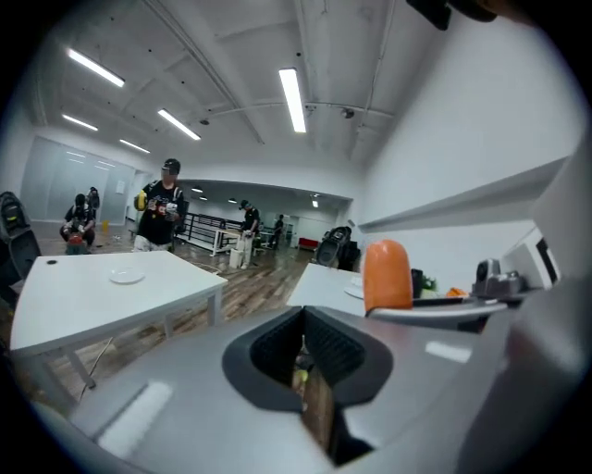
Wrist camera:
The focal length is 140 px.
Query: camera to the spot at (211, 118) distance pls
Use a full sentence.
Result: From where the picture was taken, the spot at (211, 118) is about 2367 millimetres away.
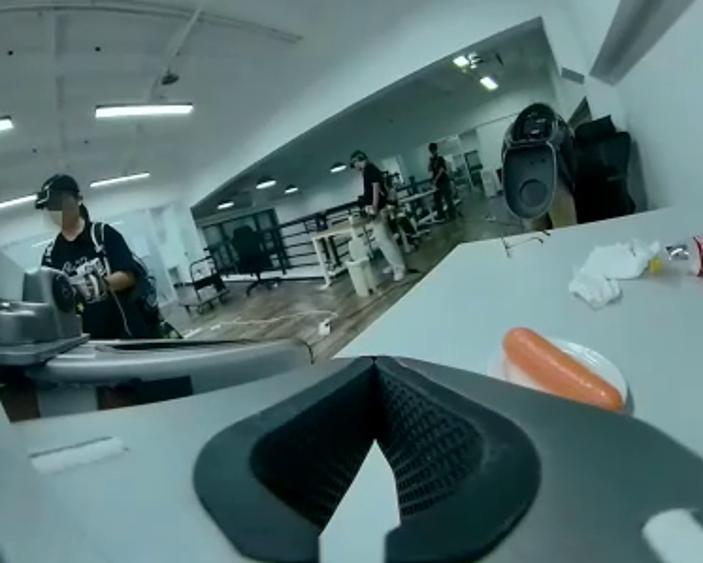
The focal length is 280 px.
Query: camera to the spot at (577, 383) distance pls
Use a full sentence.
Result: From where the picture was taken, the spot at (577, 383) is about 216 millimetres away.
